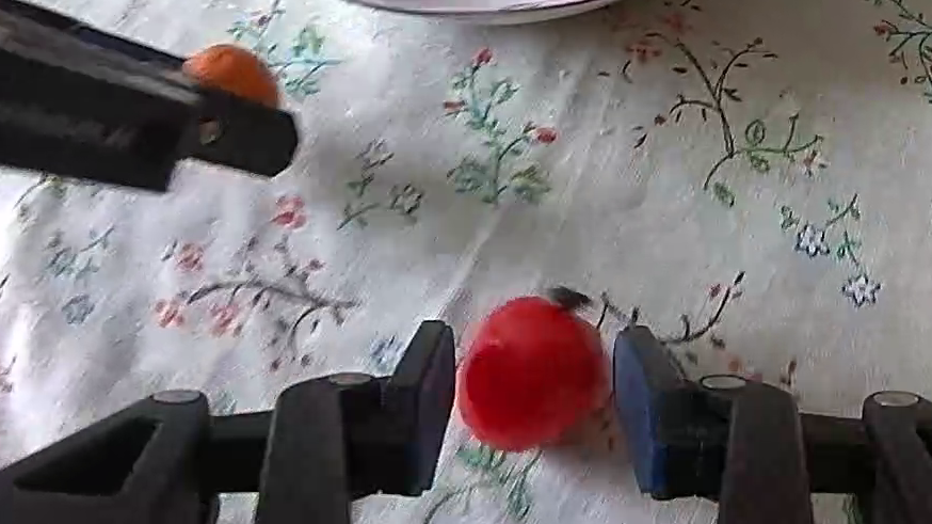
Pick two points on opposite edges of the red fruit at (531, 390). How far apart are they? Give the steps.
Real size ≈ 2.8 cm
Opposite edges: (515, 298), (542, 447)
Size in pixels = √((542 - 515)² + (447 - 298)²) = 151 px
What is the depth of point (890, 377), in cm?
17.4
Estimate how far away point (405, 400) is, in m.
0.103
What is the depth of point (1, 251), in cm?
21.5
